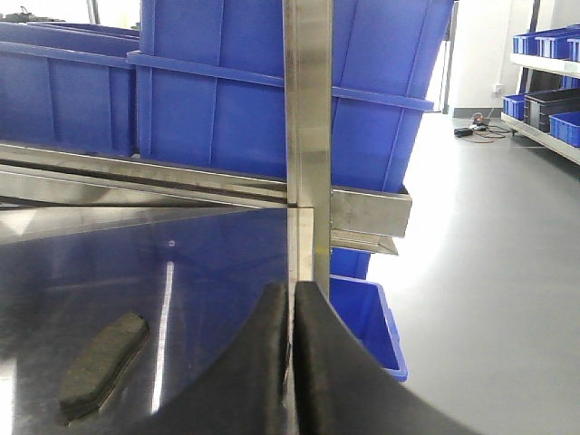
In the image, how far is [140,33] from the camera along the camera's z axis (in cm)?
65.9

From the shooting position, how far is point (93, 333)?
0.39 m

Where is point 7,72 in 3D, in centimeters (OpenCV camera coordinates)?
(-45.8, -21.5, 73.3)

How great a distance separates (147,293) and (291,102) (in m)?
0.31

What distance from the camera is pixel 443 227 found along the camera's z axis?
249.8 centimetres

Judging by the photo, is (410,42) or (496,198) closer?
(410,42)

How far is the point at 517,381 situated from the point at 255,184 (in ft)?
4.01

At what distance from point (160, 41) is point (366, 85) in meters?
0.31

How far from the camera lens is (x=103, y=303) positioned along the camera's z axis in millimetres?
430

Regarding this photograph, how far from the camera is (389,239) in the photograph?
757 millimetres

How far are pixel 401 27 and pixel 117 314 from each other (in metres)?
0.53

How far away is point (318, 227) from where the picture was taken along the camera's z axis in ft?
2.16

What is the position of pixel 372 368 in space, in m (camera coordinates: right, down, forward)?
(0.014, 0.028, 0.078)

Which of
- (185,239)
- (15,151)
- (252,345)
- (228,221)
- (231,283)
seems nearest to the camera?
(252,345)

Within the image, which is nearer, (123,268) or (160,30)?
(123,268)

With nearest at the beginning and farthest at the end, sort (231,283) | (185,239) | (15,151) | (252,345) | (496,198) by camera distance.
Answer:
(252,345)
(231,283)
(185,239)
(15,151)
(496,198)

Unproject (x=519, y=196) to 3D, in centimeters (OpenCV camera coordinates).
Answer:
(146.1, -4.7, 286.1)

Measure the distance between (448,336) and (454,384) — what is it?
0.776ft

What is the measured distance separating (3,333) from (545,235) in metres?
2.53

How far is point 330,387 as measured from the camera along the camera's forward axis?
2.78 inches

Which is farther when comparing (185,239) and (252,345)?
(185,239)

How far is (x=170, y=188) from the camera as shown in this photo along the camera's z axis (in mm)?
704

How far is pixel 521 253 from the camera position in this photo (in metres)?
2.19
